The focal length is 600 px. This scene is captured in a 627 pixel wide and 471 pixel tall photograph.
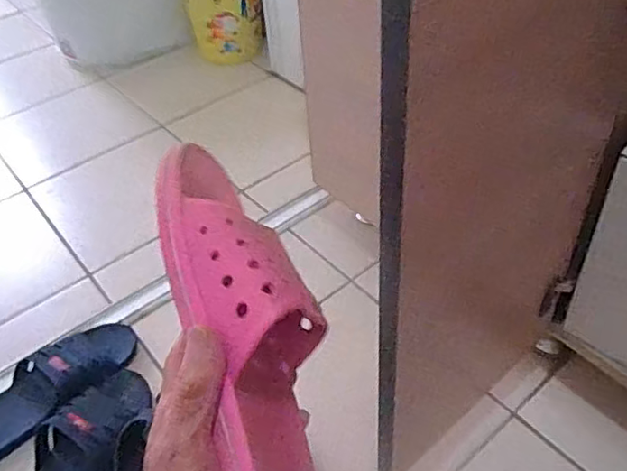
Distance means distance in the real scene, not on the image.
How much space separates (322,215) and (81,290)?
0.457 m

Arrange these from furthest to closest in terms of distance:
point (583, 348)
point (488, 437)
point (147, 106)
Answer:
point (147, 106) → point (488, 437) → point (583, 348)

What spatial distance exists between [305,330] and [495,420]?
0.528 m

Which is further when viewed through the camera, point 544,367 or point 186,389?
point 544,367

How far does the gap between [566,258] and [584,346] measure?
13.9cm

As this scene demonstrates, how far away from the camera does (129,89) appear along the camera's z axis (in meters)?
1.612

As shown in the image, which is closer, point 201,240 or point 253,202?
point 201,240

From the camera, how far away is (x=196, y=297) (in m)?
0.333

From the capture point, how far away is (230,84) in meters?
1.661

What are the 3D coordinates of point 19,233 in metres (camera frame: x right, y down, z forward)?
(-0.699, -0.007, 1.429)

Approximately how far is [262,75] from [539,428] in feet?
3.875

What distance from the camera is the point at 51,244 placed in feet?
4.797

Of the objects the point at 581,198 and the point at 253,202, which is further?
the point at 253,202

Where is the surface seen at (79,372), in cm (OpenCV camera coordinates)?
(-34.4, 20.0, 89.4)

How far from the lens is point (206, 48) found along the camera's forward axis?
158.2 centimetres

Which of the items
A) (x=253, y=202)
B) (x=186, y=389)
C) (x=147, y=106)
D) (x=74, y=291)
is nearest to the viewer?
(x=186, y=389)

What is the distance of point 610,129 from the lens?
561mm

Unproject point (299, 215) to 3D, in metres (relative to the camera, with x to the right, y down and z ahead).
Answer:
(-0.027, -0.040, 1.135)

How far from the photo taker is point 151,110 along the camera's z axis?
161.5 centimetres

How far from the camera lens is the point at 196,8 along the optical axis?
1495 millimetres

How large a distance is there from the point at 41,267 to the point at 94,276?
0.428 metres

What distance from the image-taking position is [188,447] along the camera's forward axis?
306 mm

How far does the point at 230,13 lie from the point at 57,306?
84.5 cm
